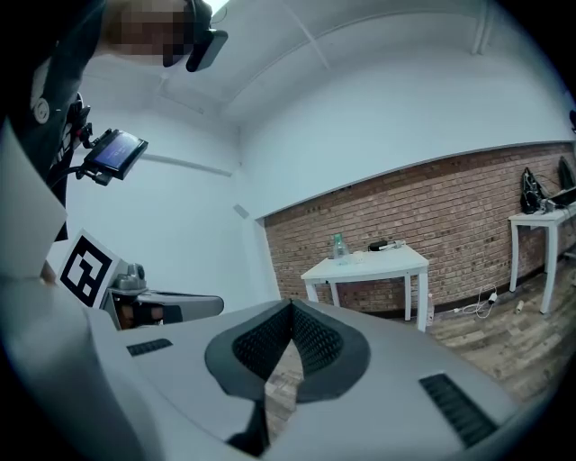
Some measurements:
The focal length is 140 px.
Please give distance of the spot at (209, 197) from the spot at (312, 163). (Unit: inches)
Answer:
49.2 inches
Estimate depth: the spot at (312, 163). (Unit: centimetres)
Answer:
131.3 centimetres
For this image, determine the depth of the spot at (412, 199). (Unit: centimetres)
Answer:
95.8 centimetres
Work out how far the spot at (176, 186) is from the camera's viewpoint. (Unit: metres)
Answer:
1.151 metres
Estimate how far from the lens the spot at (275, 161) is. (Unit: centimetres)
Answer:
155.9 centimetres
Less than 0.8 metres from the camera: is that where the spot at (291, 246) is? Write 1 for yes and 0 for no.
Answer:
0
